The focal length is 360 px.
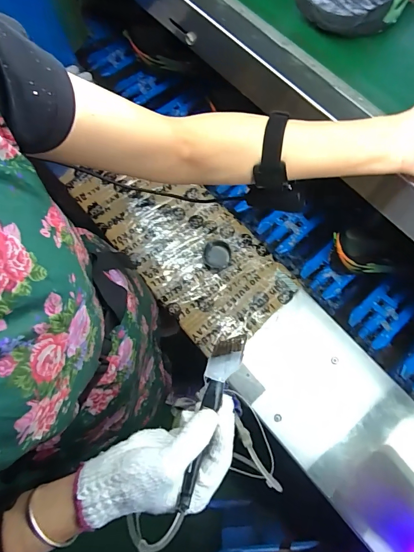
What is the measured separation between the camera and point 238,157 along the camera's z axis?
380 millimetres

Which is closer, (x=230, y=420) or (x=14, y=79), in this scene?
(x=14, y=79)

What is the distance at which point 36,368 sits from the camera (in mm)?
281

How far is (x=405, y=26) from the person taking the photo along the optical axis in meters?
0.440

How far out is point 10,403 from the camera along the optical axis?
0.864 feet

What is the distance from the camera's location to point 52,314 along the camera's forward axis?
0.282 m

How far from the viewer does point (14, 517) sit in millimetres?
364

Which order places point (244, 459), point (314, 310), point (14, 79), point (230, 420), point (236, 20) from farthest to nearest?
point (314, 310) → point (244, 459) → point (236, 20) → point (230, 420) → point (14, 79)

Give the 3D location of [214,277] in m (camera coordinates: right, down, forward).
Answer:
(0.016, 0.002, 0.748)

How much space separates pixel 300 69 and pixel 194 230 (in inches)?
16.36

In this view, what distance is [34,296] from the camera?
265 millimetres

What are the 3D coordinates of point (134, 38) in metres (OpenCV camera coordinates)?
(-0.182, -0.601, 0.902)

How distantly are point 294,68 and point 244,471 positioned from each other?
60.6cm

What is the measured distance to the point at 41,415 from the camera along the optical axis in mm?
294

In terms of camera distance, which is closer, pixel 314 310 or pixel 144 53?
pixel 314 310

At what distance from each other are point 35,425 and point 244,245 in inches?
21.45

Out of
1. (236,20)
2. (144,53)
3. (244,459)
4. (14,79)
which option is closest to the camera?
(14,79)

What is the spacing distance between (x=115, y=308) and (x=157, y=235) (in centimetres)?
35.3

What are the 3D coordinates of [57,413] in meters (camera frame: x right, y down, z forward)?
(-0.124, 0.115, 0.317)

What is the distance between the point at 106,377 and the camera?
474mm

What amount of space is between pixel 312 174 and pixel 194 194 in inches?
18.39

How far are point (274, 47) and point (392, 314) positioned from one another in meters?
0.560

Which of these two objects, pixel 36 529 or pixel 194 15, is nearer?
pixel 36 529
